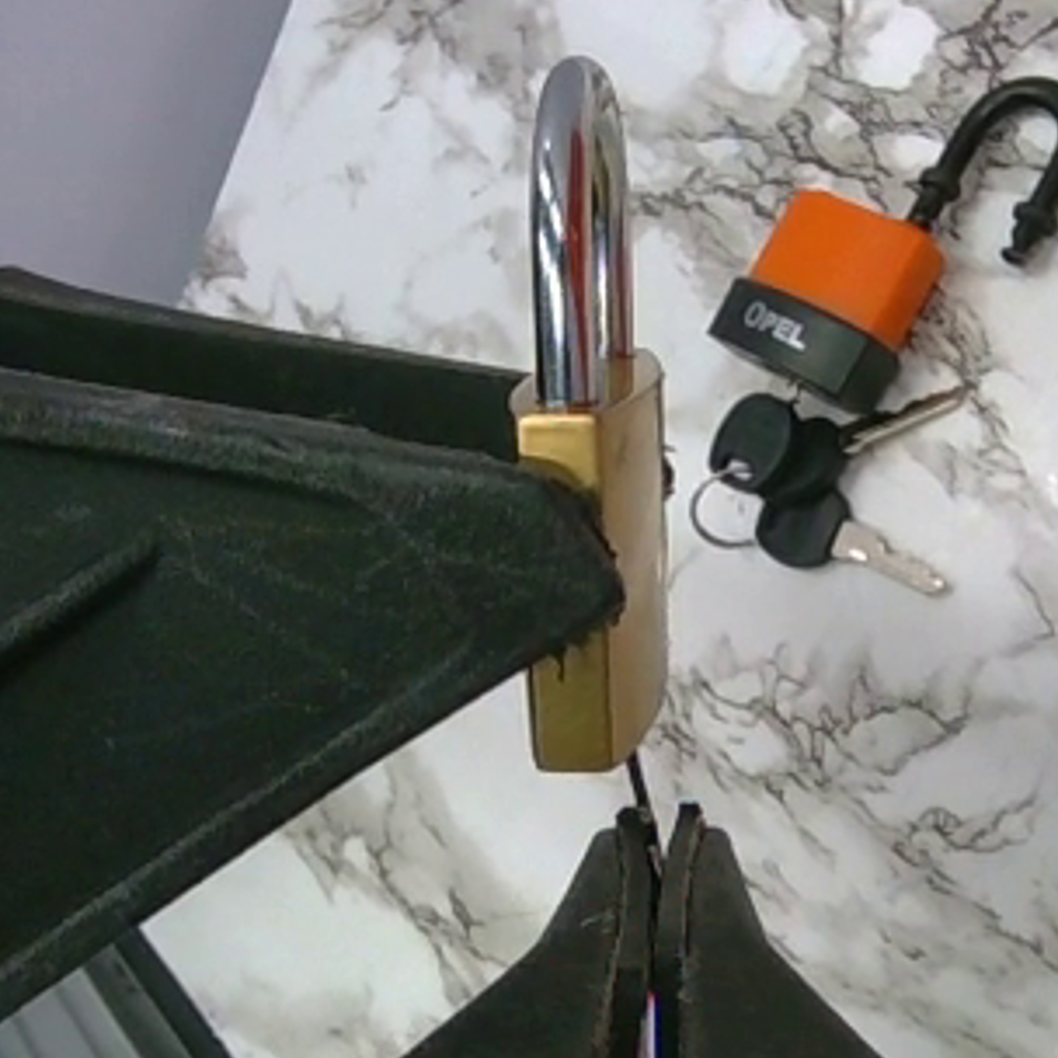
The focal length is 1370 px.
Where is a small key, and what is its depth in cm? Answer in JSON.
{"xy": [805, 537], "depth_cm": 32.8}
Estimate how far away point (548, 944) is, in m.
0.110
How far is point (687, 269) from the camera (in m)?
0.369
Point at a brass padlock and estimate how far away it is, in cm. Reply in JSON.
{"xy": [589, 408], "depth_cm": 10.9}
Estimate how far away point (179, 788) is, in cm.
11.0
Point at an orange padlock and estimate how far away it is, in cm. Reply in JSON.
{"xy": [830, 304], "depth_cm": 31.0}
